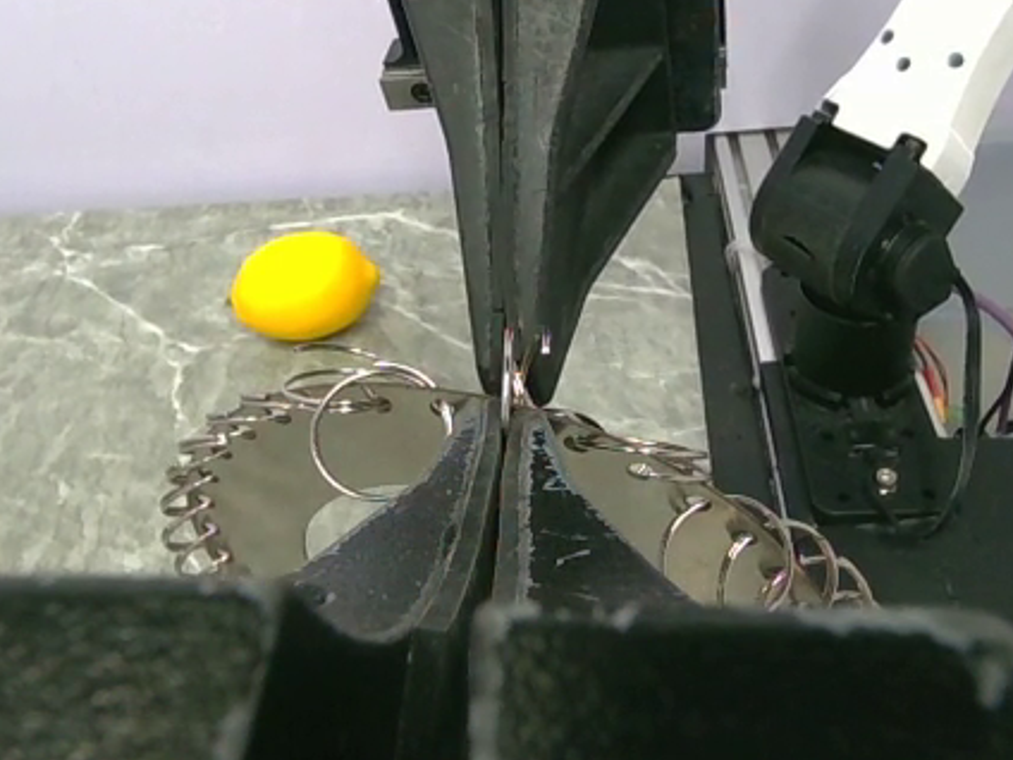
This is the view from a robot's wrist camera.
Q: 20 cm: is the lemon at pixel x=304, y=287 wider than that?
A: No
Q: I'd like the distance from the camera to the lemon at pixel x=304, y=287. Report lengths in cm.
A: 56.5 cm
